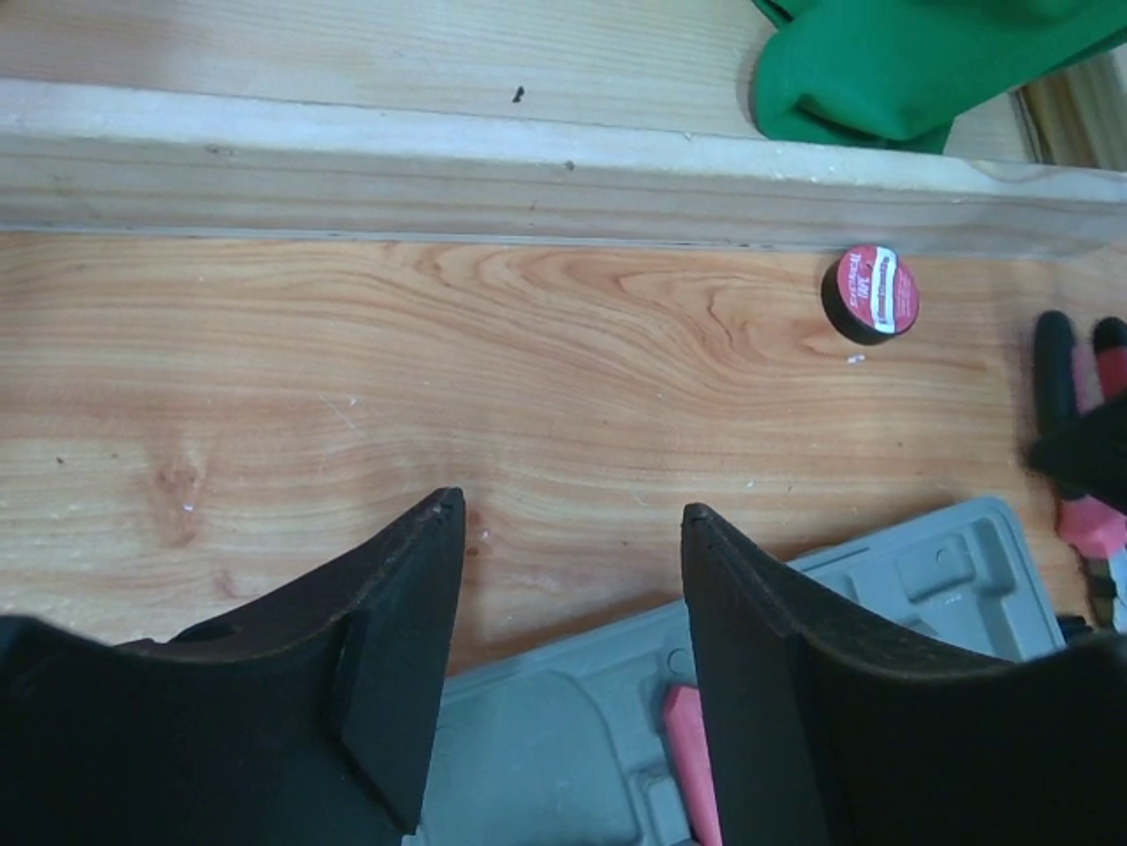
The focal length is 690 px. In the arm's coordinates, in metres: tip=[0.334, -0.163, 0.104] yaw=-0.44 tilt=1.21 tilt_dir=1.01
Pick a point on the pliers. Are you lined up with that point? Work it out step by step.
Pliers: at (1089, 524)
Spot straight below the gripper: (495, 563)
Error right in the picture ≈ 0.252 m
Error up in the picture ≈ 0.027 m
Picture right, in the arm's axes = (cos(yaw), sin(yaw)) = (cos(-0.44), sin(-0.44)) = (0.905, -0.426)
Picture up, in the arm's axes = (-sin(yaw), cos(yaw)) = (0.426, 0.905)
Move = error right × picture right + error up × picture up = 0.252 × (0.905, -0.426) + 0.027 × (0.426, 0.905) = (0.240, -0.083) m
Target = tip + move = (0.334, -0.163) + (0.240, -0.083) = (0.574, -0.246) m
Length of the move = √(0.240² + (-0.083)²) = 0.254 m
Lined up (within 0.02 m)? 0.254 ≥ 0.02, so no
